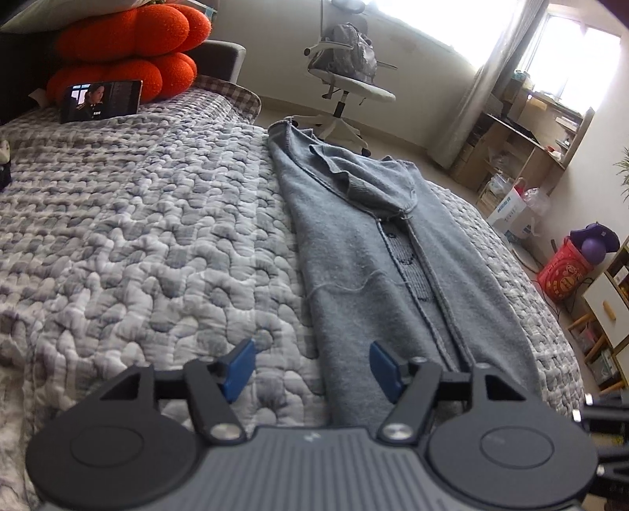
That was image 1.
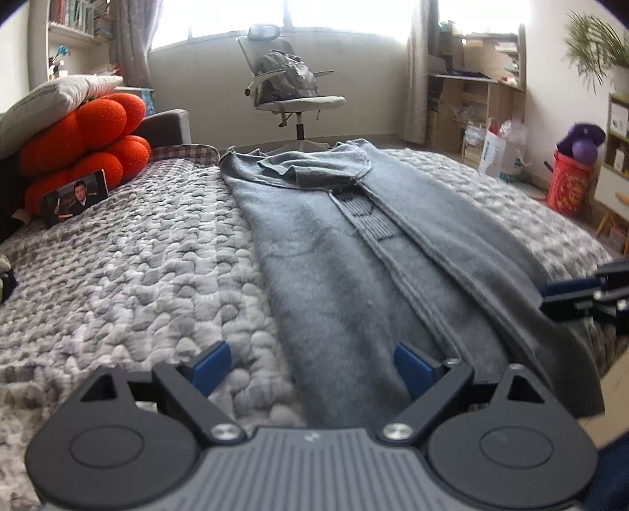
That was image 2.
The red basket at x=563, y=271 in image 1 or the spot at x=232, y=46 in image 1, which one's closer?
the spot at x=232, y=46 in image 1

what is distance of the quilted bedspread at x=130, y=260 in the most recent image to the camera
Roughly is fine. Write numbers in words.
nine inches

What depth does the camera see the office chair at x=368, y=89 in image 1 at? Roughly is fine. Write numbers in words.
fifty-five inches

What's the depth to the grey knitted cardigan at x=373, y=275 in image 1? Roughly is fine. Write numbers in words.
nine inches

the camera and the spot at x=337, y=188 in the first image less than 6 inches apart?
no

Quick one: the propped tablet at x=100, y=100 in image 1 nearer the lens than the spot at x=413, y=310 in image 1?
no

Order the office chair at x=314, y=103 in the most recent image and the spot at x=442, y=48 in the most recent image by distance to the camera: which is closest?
the office chair at x=314, y=103 in the most recent image

